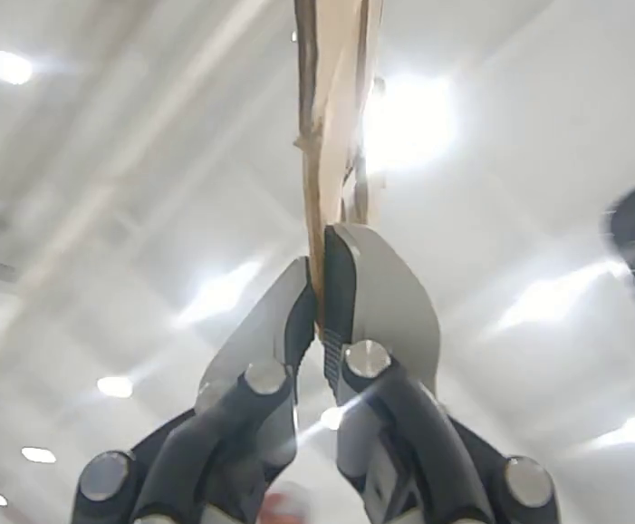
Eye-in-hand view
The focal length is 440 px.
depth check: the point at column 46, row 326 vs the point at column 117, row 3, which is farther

point at column 46, row 326

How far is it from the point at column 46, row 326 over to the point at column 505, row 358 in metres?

5.48

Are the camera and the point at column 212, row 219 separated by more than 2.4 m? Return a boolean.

true

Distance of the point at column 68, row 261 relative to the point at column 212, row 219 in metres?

1.94

